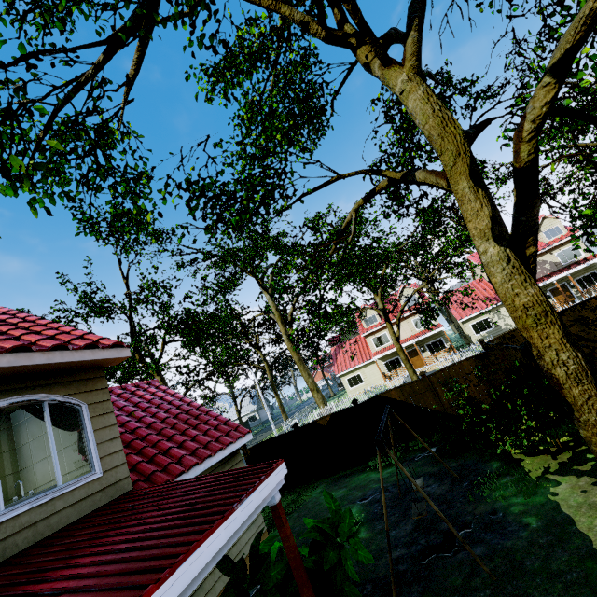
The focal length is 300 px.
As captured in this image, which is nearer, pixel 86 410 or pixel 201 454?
pixel 86 410

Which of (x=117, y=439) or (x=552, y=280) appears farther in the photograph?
(x=552, y=280)

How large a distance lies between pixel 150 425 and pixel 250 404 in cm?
5578

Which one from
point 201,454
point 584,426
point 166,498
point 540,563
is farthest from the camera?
point 201,454

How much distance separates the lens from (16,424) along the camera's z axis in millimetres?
6879

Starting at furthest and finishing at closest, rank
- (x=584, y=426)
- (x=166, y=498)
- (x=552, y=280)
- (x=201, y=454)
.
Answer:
(x=552, y=280), (x=201, y=454), (x=166, y=498), (x=584, y=426)

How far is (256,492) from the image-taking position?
12.5ft

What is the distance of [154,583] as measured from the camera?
235cm

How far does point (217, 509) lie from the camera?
11.3ft

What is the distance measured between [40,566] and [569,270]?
1473 inches

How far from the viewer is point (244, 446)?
14531 mm

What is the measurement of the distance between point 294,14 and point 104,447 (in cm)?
855

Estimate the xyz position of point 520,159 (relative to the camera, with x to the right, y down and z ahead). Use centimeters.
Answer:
(238, -150, 320)

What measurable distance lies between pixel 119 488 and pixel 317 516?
6.91 metres

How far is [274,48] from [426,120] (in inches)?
211

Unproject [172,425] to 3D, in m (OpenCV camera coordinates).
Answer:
(-3.96, 3.99, 9.34)

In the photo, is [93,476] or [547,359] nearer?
[547,359]

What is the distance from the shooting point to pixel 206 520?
3227mm

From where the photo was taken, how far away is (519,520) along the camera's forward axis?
5887mm

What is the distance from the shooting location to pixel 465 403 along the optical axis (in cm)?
1000

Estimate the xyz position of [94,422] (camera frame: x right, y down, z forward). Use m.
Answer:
(-3.84, 2.33, 5.62)

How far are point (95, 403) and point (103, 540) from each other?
2.84 m

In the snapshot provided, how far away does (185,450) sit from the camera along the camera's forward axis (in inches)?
330
